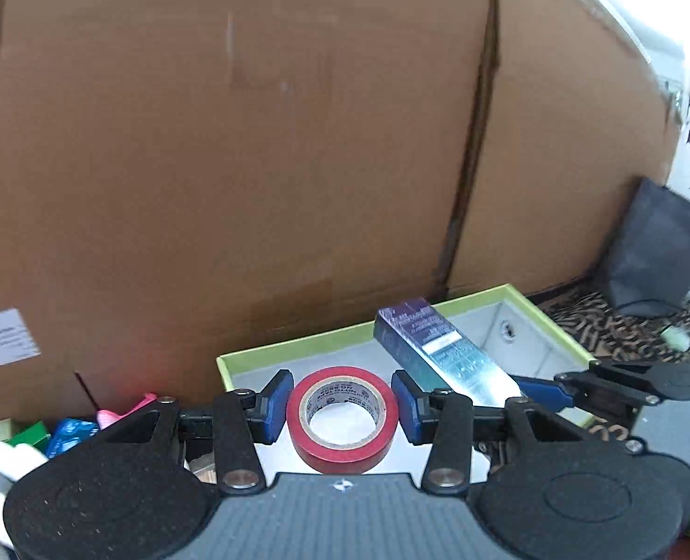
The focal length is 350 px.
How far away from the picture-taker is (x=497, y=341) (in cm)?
33.6

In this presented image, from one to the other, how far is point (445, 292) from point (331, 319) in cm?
13.1

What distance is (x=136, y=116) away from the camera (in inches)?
5.76

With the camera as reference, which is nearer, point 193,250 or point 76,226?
point 76,226

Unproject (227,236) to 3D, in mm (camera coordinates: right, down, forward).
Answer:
(-75, -28, 211)

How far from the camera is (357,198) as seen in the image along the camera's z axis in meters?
0.248

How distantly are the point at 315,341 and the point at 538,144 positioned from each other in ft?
0.972

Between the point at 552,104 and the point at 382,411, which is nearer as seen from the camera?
the point at 382,411

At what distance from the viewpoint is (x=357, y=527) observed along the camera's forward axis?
0.150ft

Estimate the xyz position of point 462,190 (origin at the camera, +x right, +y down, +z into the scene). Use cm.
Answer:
(10.7, -8.2, 29.5)

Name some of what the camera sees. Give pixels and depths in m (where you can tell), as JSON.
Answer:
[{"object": "red tape roll", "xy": [342, 420]}, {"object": "cardboard wall", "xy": [253, 163], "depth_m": 0.197}]

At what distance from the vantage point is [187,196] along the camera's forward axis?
18.5 centimetres

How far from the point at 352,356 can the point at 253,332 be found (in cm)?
8.0

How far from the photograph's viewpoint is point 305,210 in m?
0.232

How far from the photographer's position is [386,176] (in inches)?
9.86

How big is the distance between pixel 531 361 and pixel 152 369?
0.332m

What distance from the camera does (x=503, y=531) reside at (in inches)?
1.59
